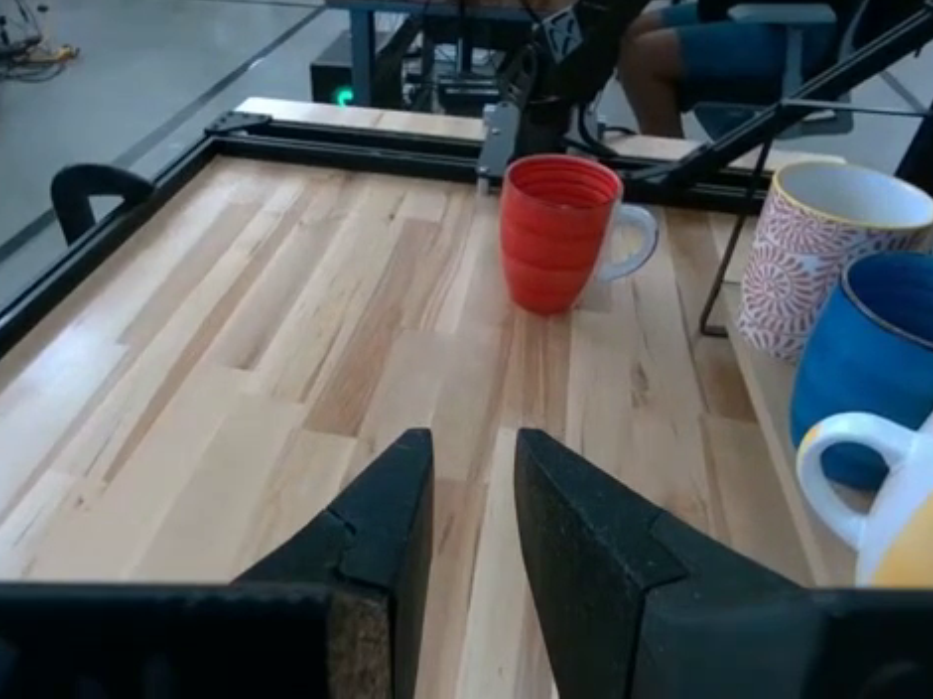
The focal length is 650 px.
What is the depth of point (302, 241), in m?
0.600
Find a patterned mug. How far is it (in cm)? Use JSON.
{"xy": [858, 195], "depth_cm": 38.6}
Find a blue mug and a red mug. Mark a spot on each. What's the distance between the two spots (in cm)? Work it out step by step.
Blue mug: at (888, 348), depth ≈ 28.8 cm
Red mug: at (544, 235), depth ≈ 46.0 cm
Gap across the image ≈ 14.7 cm
Depth gap = 46.0 − 28.8 = 17.2 cm
Total distance = √(gap across the image² + depth gap²) = √(14.7² + 17.2²) = 22.6 cm
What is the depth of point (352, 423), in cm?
42.7
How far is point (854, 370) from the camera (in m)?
0.307
